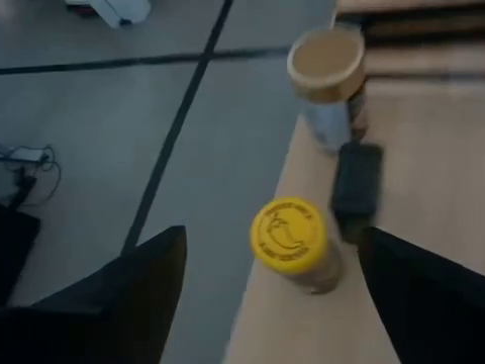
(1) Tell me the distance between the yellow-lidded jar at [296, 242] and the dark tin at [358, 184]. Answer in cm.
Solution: 6.5
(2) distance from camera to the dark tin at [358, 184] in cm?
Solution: 22.5
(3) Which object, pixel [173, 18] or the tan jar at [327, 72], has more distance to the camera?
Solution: pixel [173, 18]
